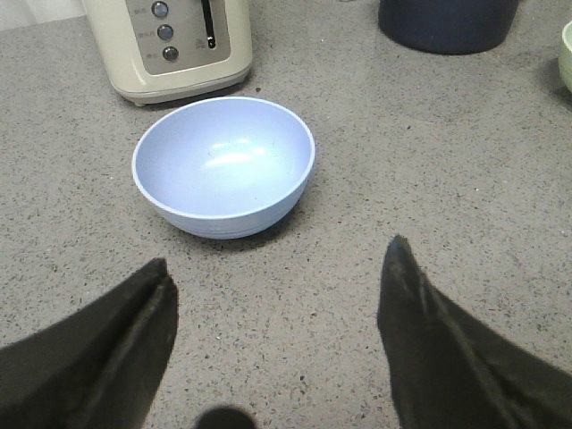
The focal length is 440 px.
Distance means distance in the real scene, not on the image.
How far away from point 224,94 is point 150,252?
20.7 cm

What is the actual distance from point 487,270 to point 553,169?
5.03 inches

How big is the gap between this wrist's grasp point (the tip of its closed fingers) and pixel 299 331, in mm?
178

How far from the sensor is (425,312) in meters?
0.09

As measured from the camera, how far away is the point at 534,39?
1.689 ft

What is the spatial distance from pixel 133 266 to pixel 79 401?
276mm

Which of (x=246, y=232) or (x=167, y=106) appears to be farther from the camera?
(x=167, y=106)

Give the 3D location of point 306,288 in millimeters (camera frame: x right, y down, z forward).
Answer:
(14, 64, 307)

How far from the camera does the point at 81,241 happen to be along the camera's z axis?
341 millimetres

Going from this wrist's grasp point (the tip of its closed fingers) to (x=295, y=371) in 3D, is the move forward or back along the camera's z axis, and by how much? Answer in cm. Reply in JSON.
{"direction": "forward", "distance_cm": 15.2}

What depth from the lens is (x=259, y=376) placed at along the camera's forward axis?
0.875ft

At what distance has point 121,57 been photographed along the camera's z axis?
1.327ft

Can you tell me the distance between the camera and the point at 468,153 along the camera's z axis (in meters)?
0.39

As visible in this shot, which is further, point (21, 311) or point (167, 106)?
point (167, 106)

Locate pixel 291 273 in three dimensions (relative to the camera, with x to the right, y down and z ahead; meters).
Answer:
(0.004, 0.055, 0.316)

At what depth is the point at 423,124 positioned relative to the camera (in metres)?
0.42

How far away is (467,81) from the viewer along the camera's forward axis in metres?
0.46

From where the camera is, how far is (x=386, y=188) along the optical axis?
368 millimetres

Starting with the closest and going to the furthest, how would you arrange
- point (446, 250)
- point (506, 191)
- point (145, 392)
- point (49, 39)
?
point (145, 392) < point (446, 250) < point (506, 191) < point (49, 39)

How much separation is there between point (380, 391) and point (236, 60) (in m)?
0.33

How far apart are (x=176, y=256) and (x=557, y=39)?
490 millimetres

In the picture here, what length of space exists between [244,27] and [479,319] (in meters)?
0.33

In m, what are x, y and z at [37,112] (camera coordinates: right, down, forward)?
(-0.257, -0.087, 0.459)

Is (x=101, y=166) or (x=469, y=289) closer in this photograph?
(x=469, y=289)

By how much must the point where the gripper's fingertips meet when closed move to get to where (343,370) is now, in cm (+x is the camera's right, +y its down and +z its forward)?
(3.5, 7.2, 15.1)

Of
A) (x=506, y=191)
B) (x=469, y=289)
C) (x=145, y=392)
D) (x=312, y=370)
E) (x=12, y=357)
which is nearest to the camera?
(x=12, y=357)

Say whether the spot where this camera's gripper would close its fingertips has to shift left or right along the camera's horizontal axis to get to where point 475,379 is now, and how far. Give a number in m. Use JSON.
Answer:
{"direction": "right", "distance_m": 0.030}
